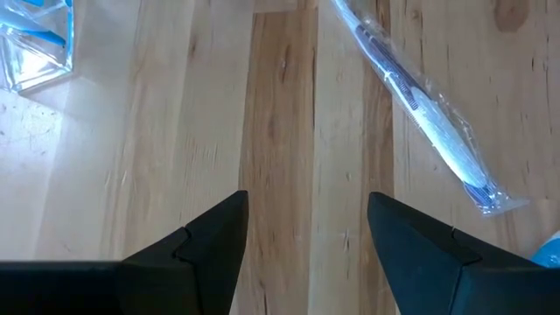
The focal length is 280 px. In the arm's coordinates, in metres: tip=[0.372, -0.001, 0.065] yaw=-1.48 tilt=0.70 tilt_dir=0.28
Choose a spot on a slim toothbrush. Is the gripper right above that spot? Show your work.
Slim toothbrush: pixel (429, 116)
Going straight down, the gripper lands at: (315, 224)
Gap right in the image ~ 0.063 m
Gap up in the image ~ 0.052 m
Image right, in the arm's axes = (cos(yaw), sin(yaw)) = (cos(-1.48), sin(-1.48)) = (0.091, -0.996)
Image up, in the arm's axes = (-sin(yaw), cos(yaw)) = (0.996, 0.091)
Move = gap right * image right + gap up * image up = 0.063 * (0.091, -0.996) + 0.052 * (0.996, 0.091) = (0.058, -0.058) m
Goal = tip + move = (0.372, -0.001) + (0.058, -0.058) = (0.430, -0.059) m
Length of the move = sqrt(0.058**2 + (-0.058)**2) = 0.082 m
Lined up (within 0.02 m)? 0.082 >= 0.02, so no
